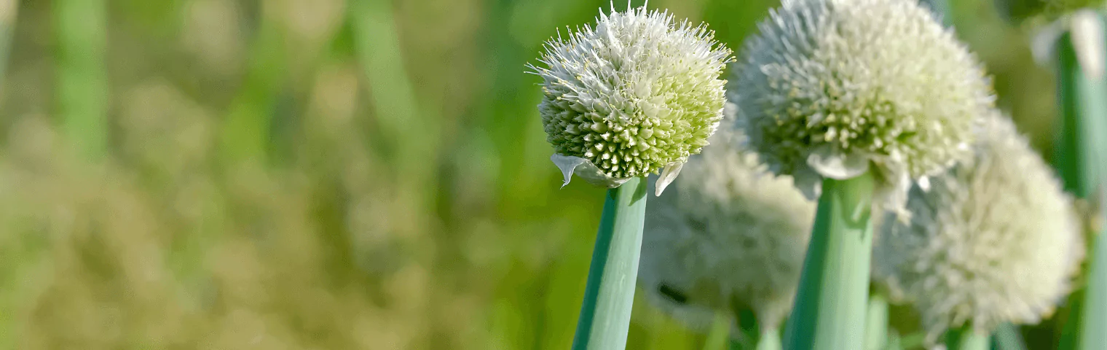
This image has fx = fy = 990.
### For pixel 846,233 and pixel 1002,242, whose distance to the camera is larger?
Pixel 1002,242

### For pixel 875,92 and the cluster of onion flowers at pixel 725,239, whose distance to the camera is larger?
The cluster of onion flowers at pixel 725,239

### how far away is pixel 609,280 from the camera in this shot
16.7 cm

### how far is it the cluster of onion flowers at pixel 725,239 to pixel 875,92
7.9 cm

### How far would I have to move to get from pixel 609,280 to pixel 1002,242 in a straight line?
15.1 cm

